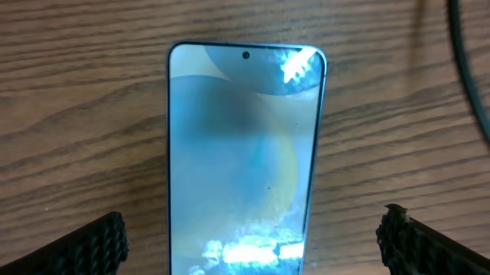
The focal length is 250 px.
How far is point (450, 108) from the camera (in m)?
0.128
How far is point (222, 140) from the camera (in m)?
0.124
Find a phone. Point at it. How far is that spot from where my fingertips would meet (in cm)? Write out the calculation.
Where the fingertips would meet: at (243, 225), depth ~ 9.5 cm
Phone: at (246, 88), depth ~ 11.8 cm
Ahead = object depth - fingertip depth = 11.8 - 9.5 = 2.3 cm
Right of the fingertips ~ 0.1 cm
Down from the fingertips ~ -5.7 cm
Straight-line distance = sqrt(ahead**2 + right**2 + down**2) = sqrt(2.3**2 + 0.1**2 + (-5.7)**2) = 6.1 cm
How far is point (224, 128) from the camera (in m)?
0.123
